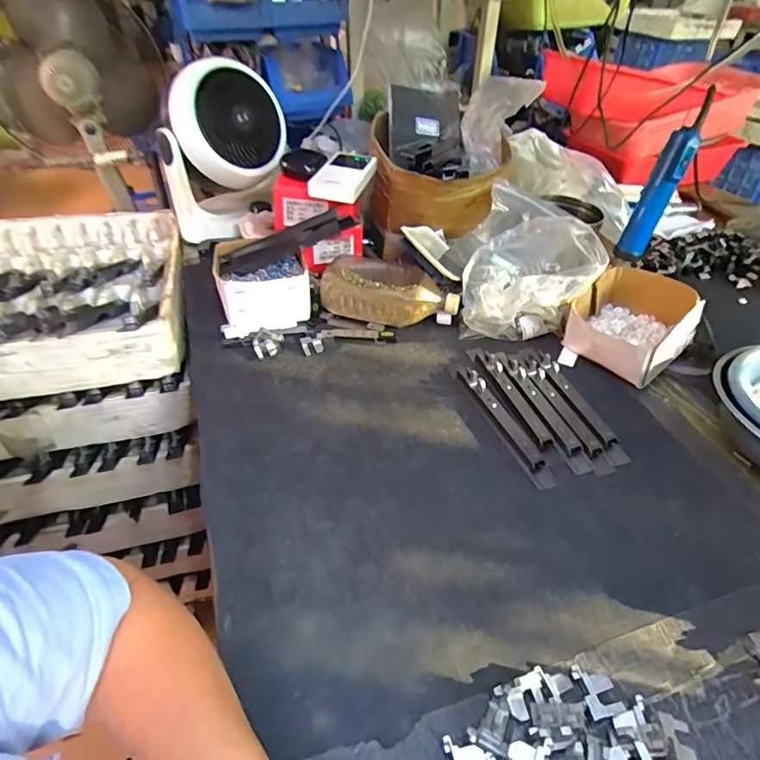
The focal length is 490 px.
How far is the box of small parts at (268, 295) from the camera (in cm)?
74.5
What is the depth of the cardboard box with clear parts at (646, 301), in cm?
68.1
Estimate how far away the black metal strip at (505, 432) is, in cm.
58.6
